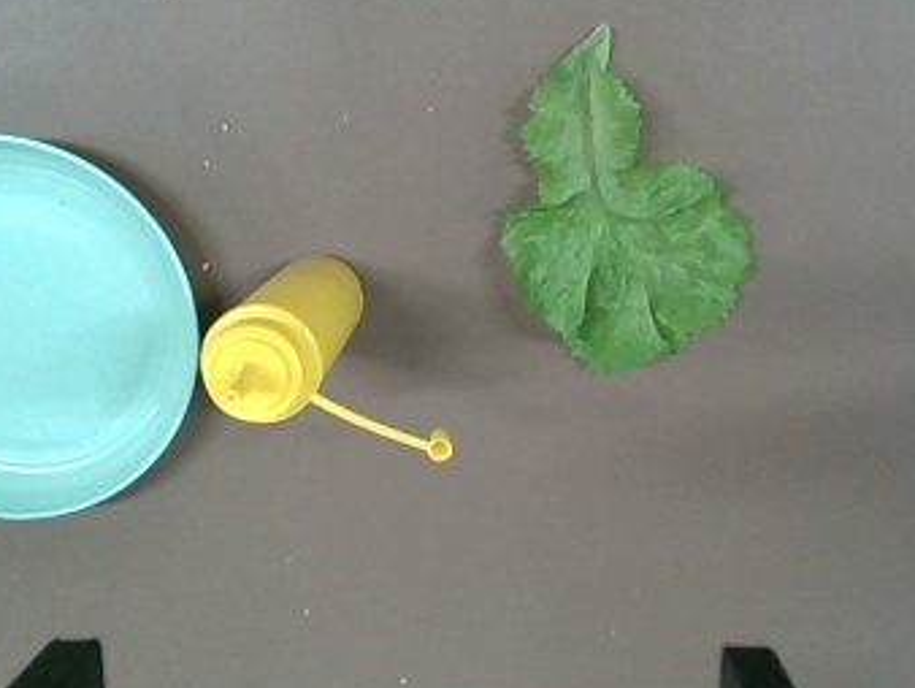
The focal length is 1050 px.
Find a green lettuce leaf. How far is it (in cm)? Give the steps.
Pixel: (632, 258)
Edge pixels: (528, 111), (690, 337)
Span in the image = √((690 - 528)² + (337 - 111)²) = 278 px
Physical span ≈ 14.4 cm
Depth = focal length · physical span / span in the image = 1050 · 14.4 / 278 = 54.4 cm
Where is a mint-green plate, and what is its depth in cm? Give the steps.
Pixel: (1, 310)
Edge pixels: (0, 136), (0, 516)
Span in the image = 516 - 136 = 380 px
Physical span ≈ 19.7 cm
Depth = focal length · physical span / span in the image = 1050 · 19.7 / 380 = 54.4 cm
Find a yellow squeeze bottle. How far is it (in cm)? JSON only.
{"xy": [272, 350], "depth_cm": 39.5}
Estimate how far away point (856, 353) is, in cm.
55.2
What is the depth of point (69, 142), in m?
0.53
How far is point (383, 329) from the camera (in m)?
0.55
